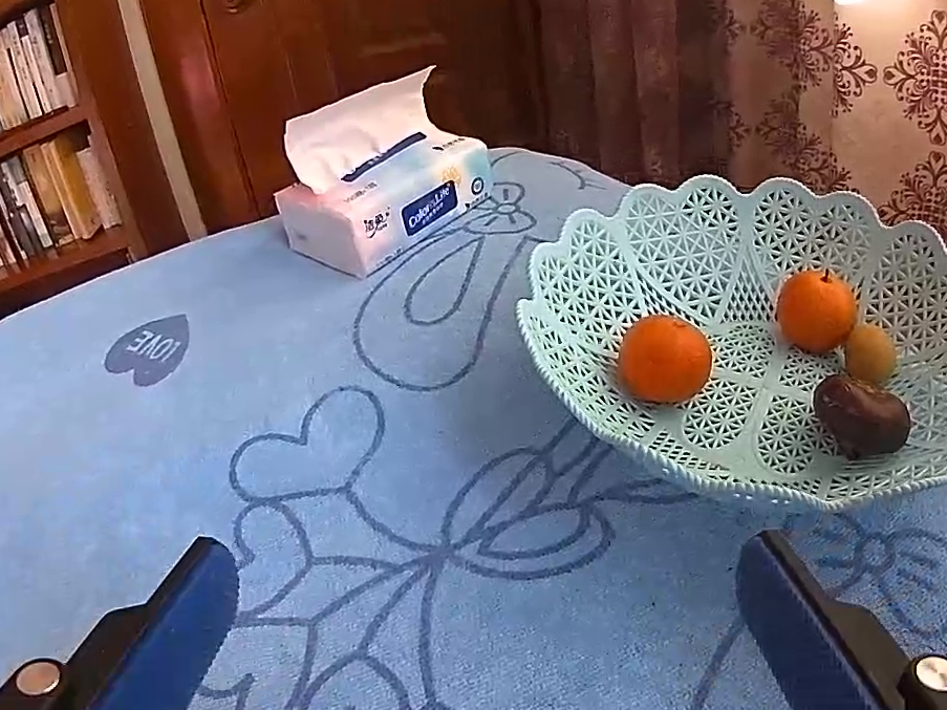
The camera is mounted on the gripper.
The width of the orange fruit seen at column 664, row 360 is 39mm.
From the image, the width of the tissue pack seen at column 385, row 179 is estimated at 129mm.
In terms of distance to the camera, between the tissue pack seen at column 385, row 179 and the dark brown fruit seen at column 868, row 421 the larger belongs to the tissue pack.
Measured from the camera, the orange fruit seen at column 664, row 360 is 255mm away.
